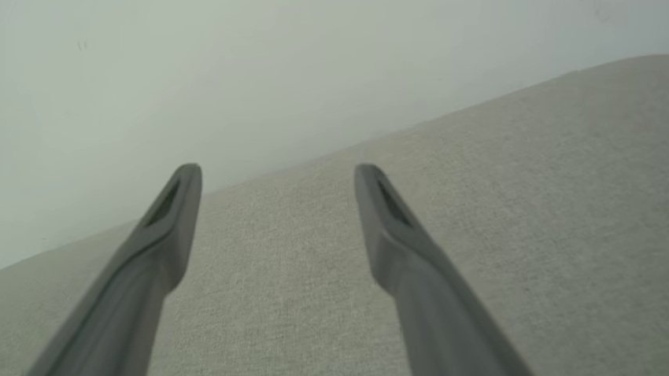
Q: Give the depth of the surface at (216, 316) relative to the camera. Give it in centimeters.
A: 30.7 cm
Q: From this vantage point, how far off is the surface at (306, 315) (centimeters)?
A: 28.3 cm
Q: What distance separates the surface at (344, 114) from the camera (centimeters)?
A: 65.8 cm
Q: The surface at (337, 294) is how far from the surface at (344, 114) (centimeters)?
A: 42.2 cm
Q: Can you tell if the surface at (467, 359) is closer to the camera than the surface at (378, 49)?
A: Yep
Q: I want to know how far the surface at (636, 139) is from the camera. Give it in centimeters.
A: 32.9 cm
